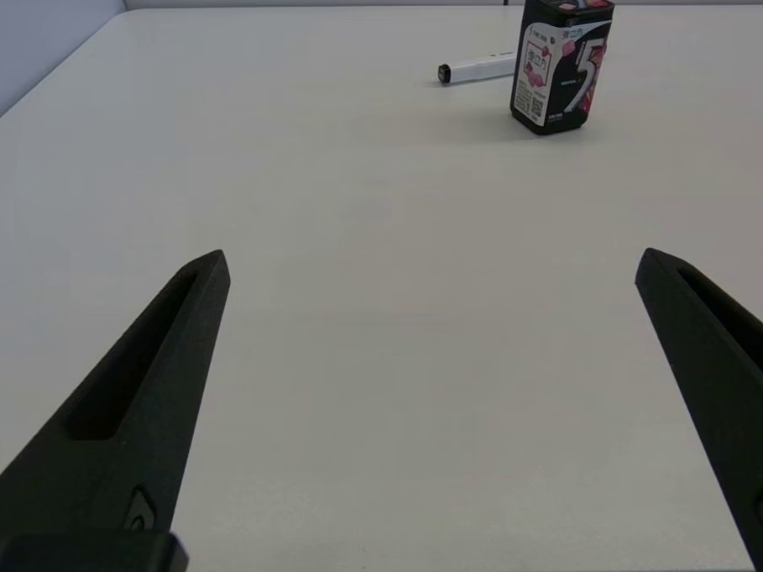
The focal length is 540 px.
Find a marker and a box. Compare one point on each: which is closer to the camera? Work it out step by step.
Marker: at (493, 66), depth ≈ 42.7 cm
Box: at (564, 13), depth ≈ 31.0 cm
Comparison: 31.0 < 42.7
Closer to the camera: box
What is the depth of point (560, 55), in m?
0.322
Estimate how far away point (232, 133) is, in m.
0.366
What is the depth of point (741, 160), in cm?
33.8
